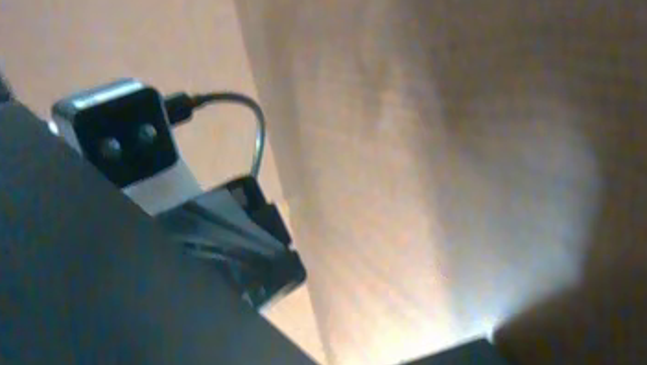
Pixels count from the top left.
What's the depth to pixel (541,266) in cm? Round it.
23

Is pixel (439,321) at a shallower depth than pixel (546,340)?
no

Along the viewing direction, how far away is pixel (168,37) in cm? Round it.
95

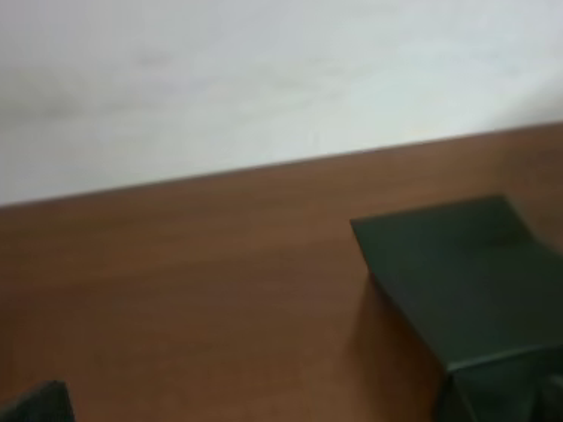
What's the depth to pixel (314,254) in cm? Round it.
55

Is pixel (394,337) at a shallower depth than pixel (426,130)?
yes

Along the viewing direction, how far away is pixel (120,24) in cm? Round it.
51

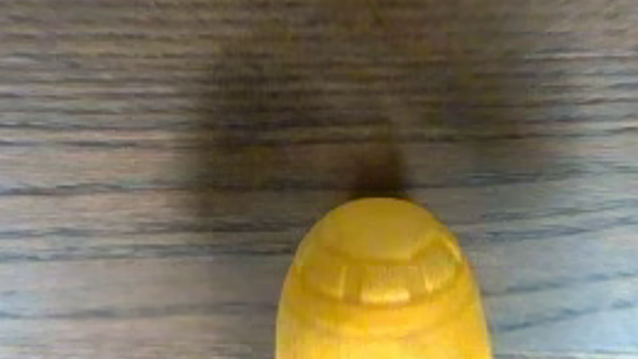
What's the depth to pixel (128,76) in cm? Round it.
11

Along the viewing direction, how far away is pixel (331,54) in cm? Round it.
11

